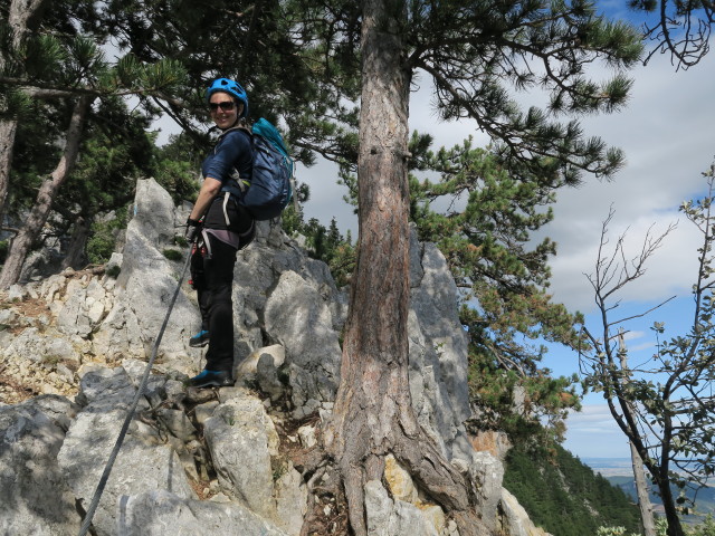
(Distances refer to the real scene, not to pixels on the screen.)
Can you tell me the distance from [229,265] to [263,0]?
16.2ft

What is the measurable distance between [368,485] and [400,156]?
11.3 ft

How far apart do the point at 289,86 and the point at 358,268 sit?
5.61m

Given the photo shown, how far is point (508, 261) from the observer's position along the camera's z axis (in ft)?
53.0

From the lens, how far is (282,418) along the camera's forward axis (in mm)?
4719

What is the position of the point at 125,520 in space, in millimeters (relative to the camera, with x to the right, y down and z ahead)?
(-1435, 1566, 2779)

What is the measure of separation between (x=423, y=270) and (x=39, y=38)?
10583mm

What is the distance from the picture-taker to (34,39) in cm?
454

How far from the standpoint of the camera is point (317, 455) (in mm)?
4102

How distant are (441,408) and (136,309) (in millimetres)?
6068

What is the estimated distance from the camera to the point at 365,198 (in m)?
5.06

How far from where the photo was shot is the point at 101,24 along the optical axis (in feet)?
32.0

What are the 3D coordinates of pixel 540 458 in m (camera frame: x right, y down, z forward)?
(7.55, 7.87, 18.56)

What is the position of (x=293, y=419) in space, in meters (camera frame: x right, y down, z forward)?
(-0.68, 1.60, 4.74)

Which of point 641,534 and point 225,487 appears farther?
point 641,534

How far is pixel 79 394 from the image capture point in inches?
167

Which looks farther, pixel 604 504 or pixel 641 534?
pixel 604 504

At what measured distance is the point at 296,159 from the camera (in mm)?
10367

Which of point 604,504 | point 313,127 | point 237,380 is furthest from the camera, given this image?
point 604,504

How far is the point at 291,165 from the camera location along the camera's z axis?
15.3ft

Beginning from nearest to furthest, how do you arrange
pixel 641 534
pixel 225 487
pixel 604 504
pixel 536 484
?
1. pixel 225 487
2. pixel 641 534
3. pixel 536 484
4. pixel 604 504

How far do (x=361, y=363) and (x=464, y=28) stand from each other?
4418mm
